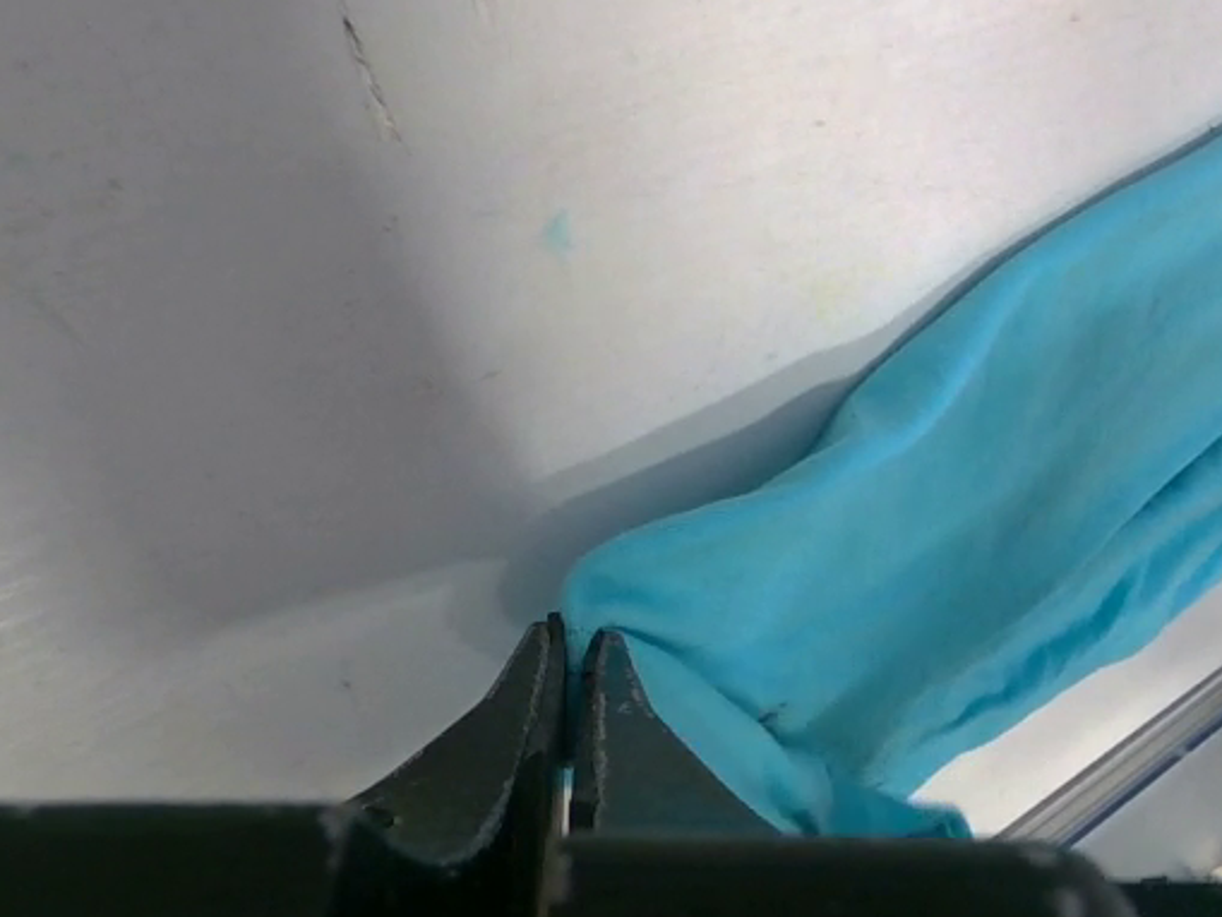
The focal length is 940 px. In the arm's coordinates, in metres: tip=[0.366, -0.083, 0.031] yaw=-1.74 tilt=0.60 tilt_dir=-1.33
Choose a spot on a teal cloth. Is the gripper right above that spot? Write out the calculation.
Teal cloth: pixel (1155, 385)
Going straight down, the gripper lands at: (520, 572)
Gap right in the image ≈ 0.179 m
Gap up in the image ≈ -0.010 m (measured parallel to the ground, though from here the point appears above the landing spot)
Image right, in the arm's axes = (cos(yaw), sin(yaw)) = (cos(-1.74), sin(-1.74)) = (-0.168, -0.986)
Image up, in the arm's axes = (-sin(yaw), cos(yaw)) = (0.986, -0.168)
Move = gap right × image right + gap up × image up = 0.179 × (-0.168, -0.986) + (-0.010) × (0.986, -0.168) = (-0.040, -0.175) m
Target = tip + move = (0.366, -0.083) + (-0.040, -0.175) = (0.326, -0.258) m
Distance to move = √((-0.040)² + (-0.175)²) = 0.180 m
Lined up (within 0.02 m)? 0.180 ≥ 0.02, so no
